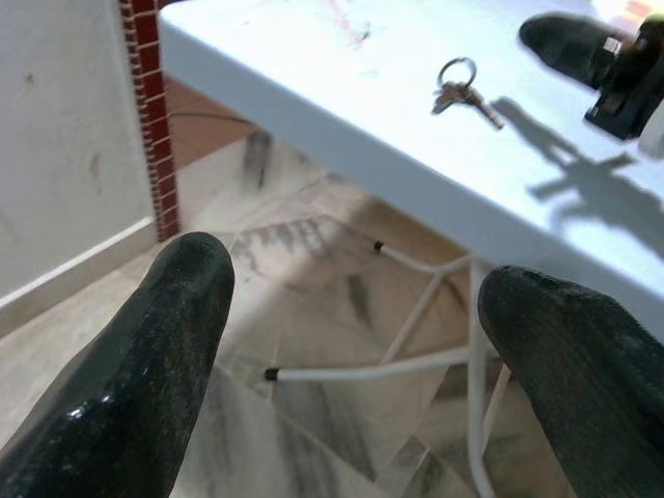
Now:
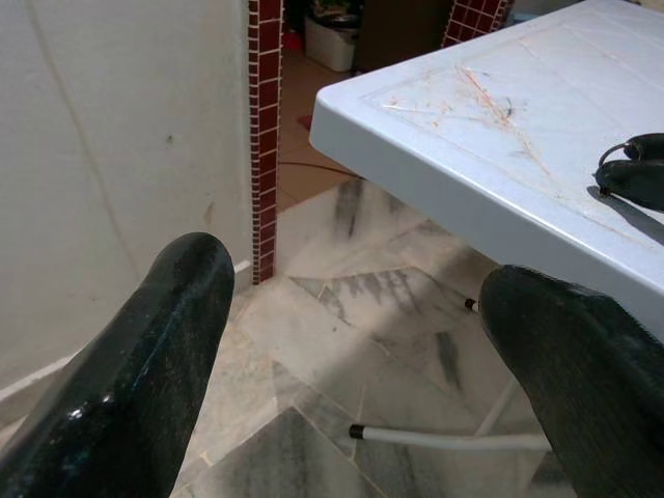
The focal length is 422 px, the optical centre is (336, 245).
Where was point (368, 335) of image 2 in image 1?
[281, 284]
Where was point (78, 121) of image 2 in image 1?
out of view
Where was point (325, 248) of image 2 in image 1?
[233, 201]
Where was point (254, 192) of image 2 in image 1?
[146, 141]
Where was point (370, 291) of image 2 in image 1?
[282, 240]
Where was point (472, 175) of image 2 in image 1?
[315, 92]
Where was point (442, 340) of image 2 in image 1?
[353, 283]
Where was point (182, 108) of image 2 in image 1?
[40, 43]
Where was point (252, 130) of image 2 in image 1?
[133, 71]
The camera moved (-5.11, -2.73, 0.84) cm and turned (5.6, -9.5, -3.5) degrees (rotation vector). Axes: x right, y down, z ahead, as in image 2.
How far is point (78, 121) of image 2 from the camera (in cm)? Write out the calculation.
In image 1: out of view, so can't triangulate
Depth by eye ≈ 59.3 cm
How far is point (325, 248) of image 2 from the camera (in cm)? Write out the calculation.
In image 1: (233, 201)
Lens distortion: small
With the camera's turn undone = (233, 201) rotated by (-5.6, 9.5, 3.5) degrees = (307, 239)
Disparity in x = 307 − 325 = -18 px
Pixels from centre = 307 − 336 = -29 px
Depth = (focal length × move right − pixels from centre × move ahead) ÷ disparity = (422 × (-5.11) − (-29) × 0.84) ÷ (-18) = (-2156.42 − (-24.36)) ÷ (-18) = -2132.06 ÷ (-18) = 118.4 cm
